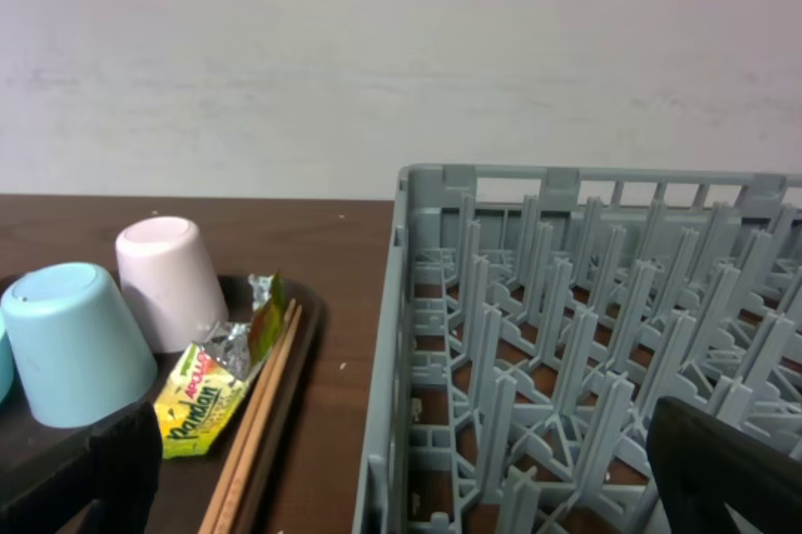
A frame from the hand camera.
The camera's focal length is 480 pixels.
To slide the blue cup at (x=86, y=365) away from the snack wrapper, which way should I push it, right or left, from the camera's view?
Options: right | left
left
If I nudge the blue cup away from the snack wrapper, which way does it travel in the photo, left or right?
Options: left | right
left
